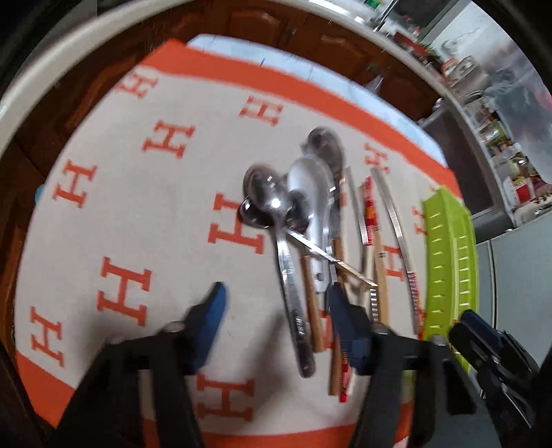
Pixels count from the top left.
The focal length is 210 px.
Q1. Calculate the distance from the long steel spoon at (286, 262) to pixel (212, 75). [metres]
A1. 0.268 m

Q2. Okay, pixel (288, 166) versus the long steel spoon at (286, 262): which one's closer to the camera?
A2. the long steel spoon at (286, 262)

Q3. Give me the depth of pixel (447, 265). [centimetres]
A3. 21.1 cm

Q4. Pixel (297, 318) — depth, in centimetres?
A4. 16.8 cm

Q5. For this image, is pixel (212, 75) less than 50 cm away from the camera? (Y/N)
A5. Y

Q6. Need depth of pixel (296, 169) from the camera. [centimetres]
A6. 19.9 cm

